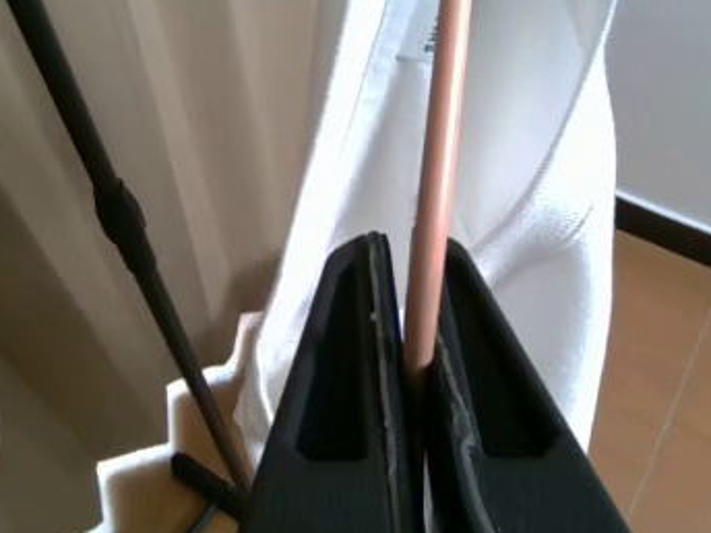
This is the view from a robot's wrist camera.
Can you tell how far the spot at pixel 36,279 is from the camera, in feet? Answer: 2.7 feet
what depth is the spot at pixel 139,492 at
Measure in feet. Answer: 4.0 feet
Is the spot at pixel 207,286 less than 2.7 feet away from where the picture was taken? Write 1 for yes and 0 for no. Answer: 0
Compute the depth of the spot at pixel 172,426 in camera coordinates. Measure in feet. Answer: 4.2 feet
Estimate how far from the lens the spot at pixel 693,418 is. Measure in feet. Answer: 4.3 feet
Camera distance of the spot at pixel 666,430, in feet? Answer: 4.2 feet
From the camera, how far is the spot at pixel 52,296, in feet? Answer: 2.8 feet
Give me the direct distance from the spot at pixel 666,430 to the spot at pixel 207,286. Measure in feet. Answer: 3.0 feet
